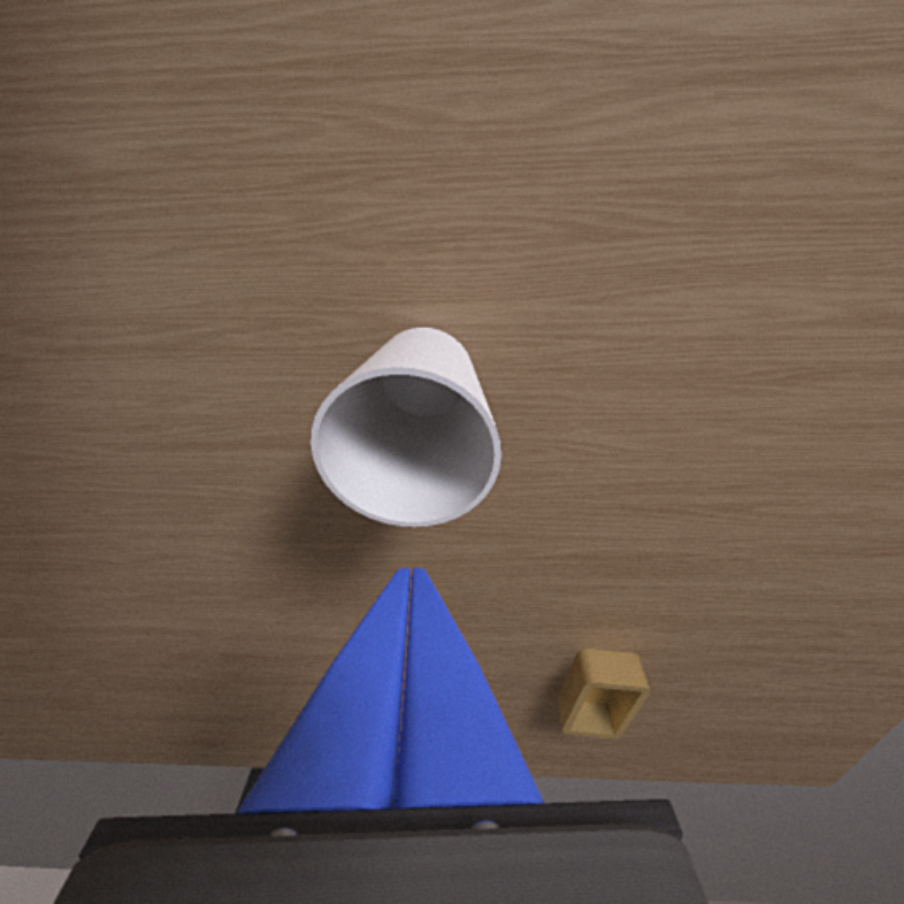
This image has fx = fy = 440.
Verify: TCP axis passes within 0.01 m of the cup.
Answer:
nope
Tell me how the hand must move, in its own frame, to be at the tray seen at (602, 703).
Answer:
right by 0.183 m / down by 0.367 m / forward by 0.168 m
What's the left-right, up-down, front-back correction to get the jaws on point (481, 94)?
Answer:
right by 0.032 m / up by 0.151 m / forward by 0.147 m
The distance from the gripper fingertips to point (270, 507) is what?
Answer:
0.238 m
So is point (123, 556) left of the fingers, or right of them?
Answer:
left
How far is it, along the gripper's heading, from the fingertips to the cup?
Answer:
0.138 m
